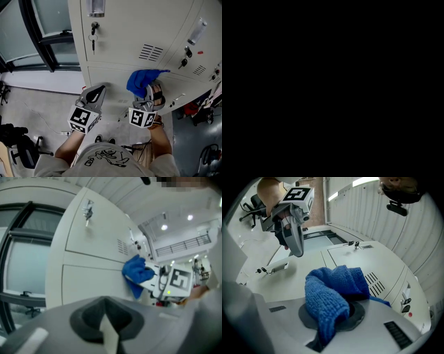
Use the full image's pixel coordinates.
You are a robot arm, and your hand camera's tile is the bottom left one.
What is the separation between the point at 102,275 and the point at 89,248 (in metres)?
0.078

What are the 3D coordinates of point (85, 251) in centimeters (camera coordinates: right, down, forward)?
(-6.0, -3.6, 13.9)

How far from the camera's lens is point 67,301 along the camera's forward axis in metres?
0.090

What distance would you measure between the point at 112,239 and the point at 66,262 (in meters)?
0.173

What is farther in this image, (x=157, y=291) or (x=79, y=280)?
(x=157, y=291)

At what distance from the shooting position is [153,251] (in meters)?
4.741

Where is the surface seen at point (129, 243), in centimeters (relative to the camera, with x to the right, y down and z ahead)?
(10.2, -11.9, 31.8)

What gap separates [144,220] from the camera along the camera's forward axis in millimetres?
1264

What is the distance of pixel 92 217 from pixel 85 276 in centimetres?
19.9

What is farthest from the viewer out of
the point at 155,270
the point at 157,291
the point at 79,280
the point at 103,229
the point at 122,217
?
the point at 122,217

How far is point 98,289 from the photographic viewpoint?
0.144 m

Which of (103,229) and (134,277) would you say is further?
(103,229)

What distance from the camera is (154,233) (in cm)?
447.2

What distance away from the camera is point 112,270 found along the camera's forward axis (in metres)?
0.188

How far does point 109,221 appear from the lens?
239 mm

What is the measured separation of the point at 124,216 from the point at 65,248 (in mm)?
467

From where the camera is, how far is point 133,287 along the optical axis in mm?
204
